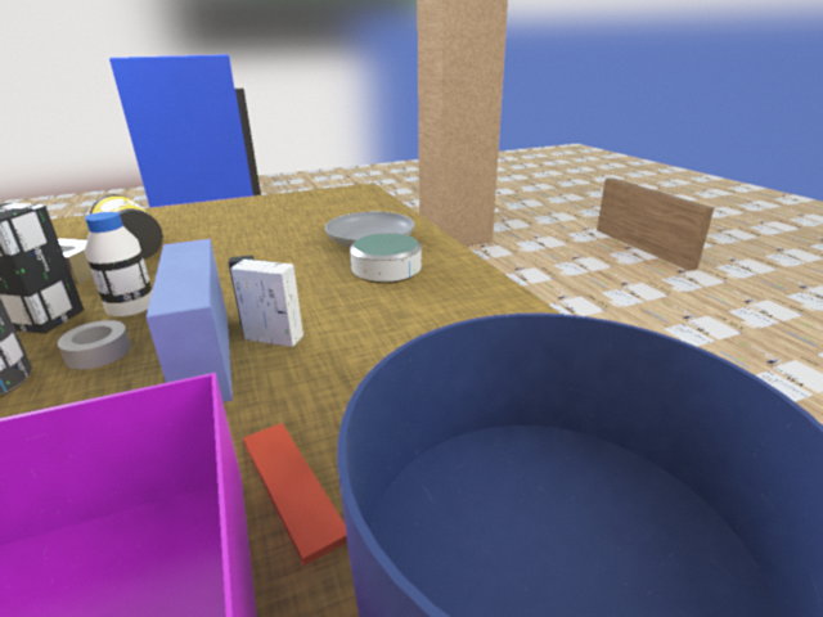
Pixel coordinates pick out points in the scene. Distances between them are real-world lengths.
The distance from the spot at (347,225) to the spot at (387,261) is 8 inches.
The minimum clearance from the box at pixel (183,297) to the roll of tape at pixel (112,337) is 2 inches.
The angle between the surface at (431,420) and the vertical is 1 deg.
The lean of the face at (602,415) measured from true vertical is 1 deg.
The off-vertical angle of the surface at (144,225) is 0 deg.
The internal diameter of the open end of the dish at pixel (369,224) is 5 inches.
